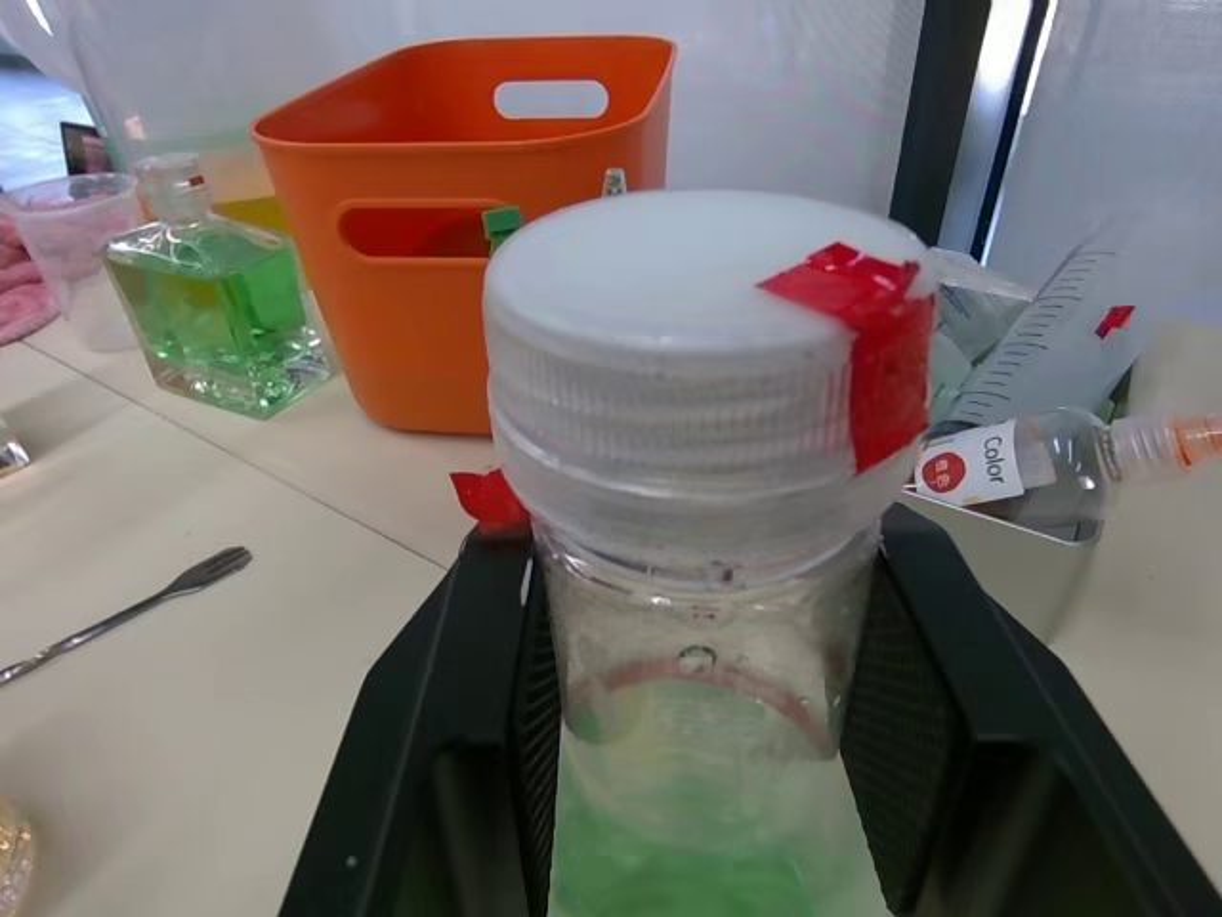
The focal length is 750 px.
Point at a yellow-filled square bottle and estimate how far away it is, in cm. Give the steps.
Position in the image: (210, 285)
Opposite edges: (157, 156), (267, 415)
Apparent size = sqrt((267 - 157)^2 + (415 - 156)^2) = 281 px
Physical size ≈ 13.6 cm
Depth = focal length * physical size / apparent size = 750 * 13.6 / 281 = 36.3 cm
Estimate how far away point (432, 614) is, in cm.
6.7
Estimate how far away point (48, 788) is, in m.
0.235
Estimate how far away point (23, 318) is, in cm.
50.5
